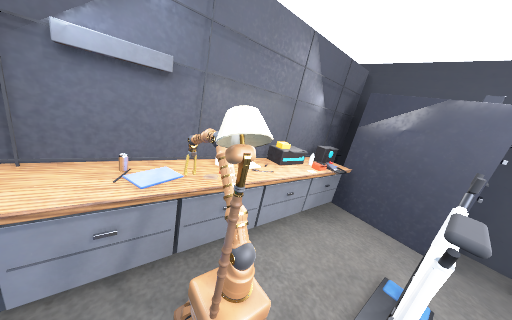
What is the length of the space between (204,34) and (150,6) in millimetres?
501

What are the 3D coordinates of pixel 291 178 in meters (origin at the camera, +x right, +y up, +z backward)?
(0.479, -0.249, -2.442)

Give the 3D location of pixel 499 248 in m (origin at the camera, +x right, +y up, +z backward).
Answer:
(3.942, -1.433, -2.933)

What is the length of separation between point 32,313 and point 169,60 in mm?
2227

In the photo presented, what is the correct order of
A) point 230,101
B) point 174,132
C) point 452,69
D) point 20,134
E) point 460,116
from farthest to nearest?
point 452,69
point 460,116
point 230,101
point 174,132
point 20,134

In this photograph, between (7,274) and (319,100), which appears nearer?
(7,274)

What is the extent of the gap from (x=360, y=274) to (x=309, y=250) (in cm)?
64.9

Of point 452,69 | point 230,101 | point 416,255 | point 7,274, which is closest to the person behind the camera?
point 7,274

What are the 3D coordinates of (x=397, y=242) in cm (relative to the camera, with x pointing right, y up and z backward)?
(246.3, -143.6, -315.4)

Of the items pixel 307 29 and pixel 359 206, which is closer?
pixel 307 29

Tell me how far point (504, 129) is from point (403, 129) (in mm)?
1026

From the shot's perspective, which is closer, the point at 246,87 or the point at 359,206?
the point at 246,87

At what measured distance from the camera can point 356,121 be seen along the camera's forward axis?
455.5 centimetres

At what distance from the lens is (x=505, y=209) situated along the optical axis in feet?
9.448

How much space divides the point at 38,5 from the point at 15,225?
1.457m

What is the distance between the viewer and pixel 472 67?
122.18 inches

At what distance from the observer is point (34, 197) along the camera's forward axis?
1132 millimetres

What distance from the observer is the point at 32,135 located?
4.704 ft

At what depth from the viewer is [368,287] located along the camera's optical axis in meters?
2.126

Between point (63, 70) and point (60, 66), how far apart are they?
0.094ft

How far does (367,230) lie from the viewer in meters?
3.319

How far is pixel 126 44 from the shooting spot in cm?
150.2

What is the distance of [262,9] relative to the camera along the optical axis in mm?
2187
